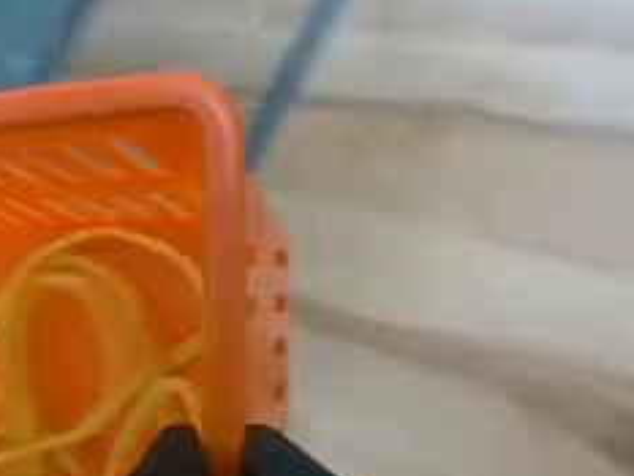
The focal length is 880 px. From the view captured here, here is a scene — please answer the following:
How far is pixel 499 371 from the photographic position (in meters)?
0.34

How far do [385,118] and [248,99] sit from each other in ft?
0.27

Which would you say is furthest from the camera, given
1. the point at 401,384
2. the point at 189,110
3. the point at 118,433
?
the point at 401,384

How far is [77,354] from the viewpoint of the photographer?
152mm

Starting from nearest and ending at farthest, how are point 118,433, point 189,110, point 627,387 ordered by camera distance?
1. point 189,110
2. point 118,433
3. point 627,387

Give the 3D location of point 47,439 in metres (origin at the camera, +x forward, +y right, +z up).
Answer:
(0.144, -0.046, -0.034)

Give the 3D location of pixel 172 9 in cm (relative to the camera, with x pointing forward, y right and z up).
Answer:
(53.8, -8.7, 13.5)

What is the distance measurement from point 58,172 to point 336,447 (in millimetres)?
248

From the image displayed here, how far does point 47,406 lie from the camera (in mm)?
152

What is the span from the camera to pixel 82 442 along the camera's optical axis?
14.6 centimetres

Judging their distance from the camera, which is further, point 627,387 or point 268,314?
point 627,387

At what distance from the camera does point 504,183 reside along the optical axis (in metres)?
0.38

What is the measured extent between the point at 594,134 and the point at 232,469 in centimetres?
30.2

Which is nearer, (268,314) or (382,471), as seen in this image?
(268,314)

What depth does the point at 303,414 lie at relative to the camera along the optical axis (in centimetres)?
37.0

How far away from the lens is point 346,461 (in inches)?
13.84

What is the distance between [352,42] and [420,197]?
4.02 inches

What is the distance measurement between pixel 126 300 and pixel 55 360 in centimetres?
1.8

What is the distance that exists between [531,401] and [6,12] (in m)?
0.26

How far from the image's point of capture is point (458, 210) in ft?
1.25

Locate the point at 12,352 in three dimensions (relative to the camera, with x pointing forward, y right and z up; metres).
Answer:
(0.151, -0.054, -0.020)

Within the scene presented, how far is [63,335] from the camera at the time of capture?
0.503 ft

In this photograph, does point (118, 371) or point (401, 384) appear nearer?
point (118, 371)
